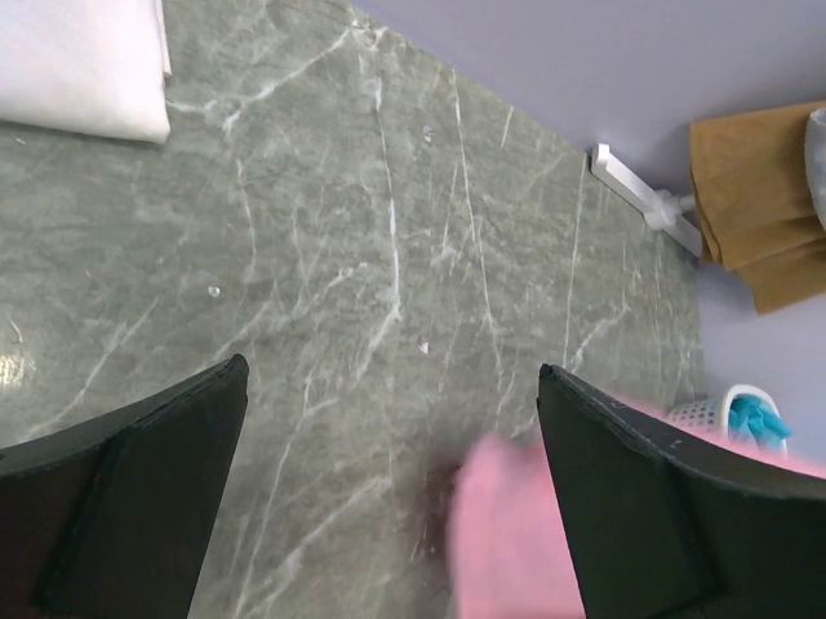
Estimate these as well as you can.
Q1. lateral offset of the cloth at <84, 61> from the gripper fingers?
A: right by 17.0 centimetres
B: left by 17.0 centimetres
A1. B

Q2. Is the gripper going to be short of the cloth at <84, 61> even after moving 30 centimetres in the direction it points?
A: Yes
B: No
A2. B

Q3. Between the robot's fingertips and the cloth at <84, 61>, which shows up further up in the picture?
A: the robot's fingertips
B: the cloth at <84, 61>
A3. B

